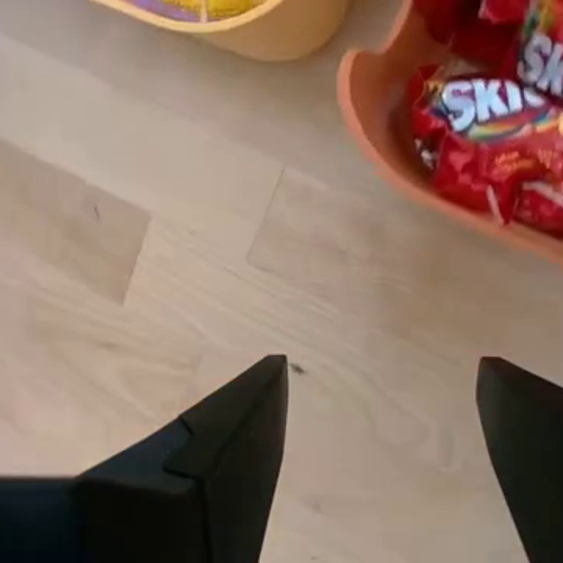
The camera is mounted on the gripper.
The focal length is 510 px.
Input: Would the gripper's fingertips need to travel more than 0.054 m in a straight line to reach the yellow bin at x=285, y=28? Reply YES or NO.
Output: YES.
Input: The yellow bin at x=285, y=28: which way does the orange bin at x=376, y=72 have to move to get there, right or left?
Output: Left.
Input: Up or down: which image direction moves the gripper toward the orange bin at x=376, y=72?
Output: Up.
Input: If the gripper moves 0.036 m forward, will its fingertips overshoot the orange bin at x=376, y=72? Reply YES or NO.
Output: NO.
